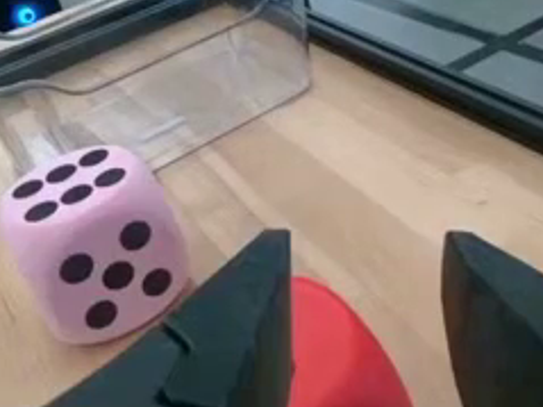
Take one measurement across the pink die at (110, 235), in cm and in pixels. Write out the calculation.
Actual size ≈ 7.8 cm
Endpoints: (26, 278), (168, 207)
Apparent size = √((168 - 26)² + (278 - 207)²) = 159 px
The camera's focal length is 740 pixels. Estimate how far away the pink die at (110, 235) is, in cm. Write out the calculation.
Depth = focal length × actual size / apparent size = 740 × 7.8 / 159 = 36.3 cm
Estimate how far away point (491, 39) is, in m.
2.478
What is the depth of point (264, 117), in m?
0.568
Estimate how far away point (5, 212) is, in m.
0.380
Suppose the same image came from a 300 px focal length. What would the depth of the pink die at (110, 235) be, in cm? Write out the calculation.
Depth = focal length × actual size / apparent size = 300 × 7.8 / 159 = 14.7 cm
